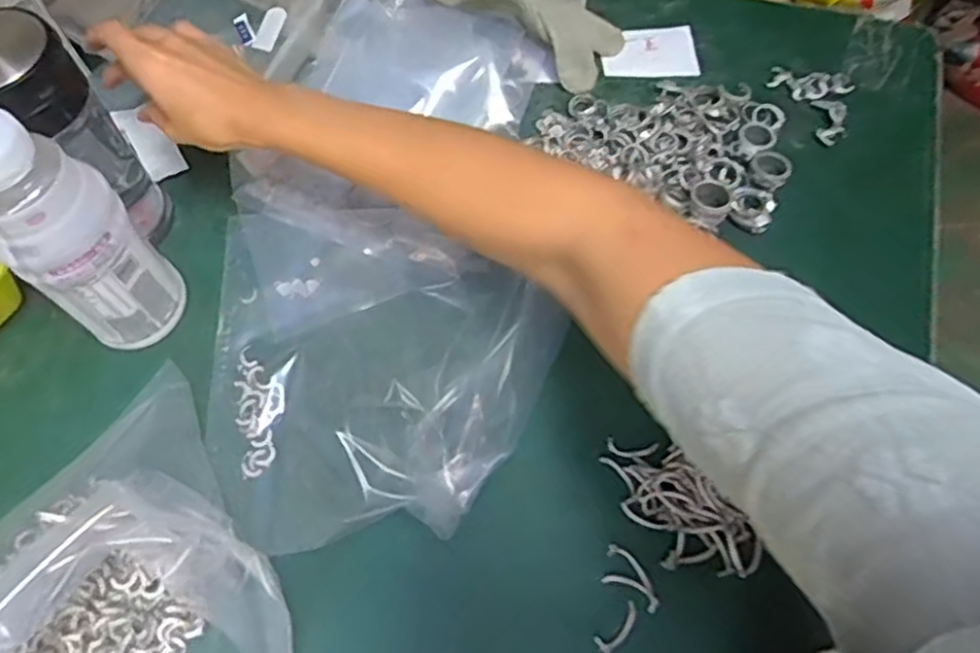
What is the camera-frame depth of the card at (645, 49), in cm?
58.9
